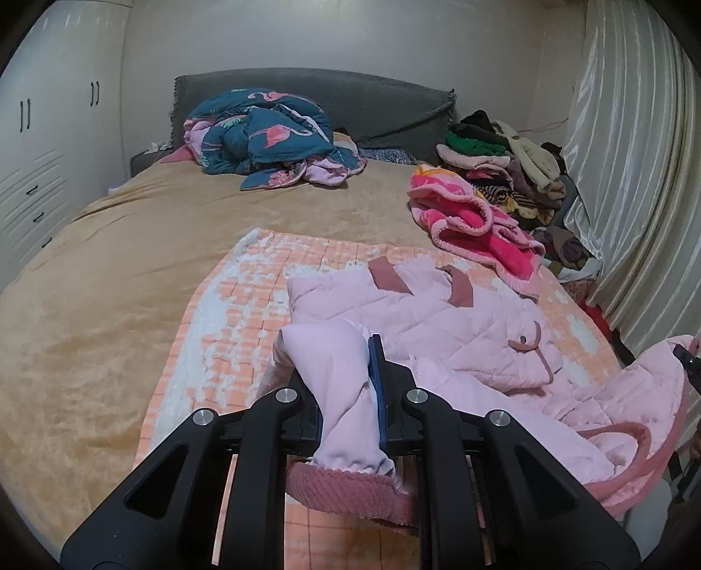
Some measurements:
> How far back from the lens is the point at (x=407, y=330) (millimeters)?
388 mm
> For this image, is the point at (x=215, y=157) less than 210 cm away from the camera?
Yes
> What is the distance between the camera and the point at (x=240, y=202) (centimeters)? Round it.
88 cm
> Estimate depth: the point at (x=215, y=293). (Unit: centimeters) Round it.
49 cm
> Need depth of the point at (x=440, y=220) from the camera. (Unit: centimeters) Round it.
79 cm
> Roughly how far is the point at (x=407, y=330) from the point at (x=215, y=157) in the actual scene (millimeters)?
1309 mm
